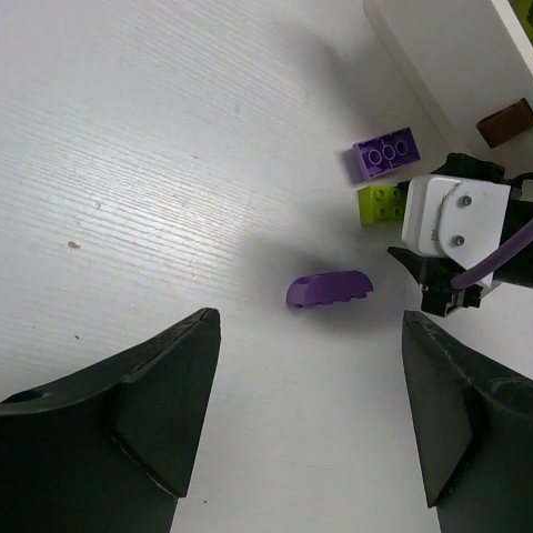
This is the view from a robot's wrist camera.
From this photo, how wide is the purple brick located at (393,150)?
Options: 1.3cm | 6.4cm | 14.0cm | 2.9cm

2.9cm

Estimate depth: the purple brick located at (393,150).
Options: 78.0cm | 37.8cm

37.8cm

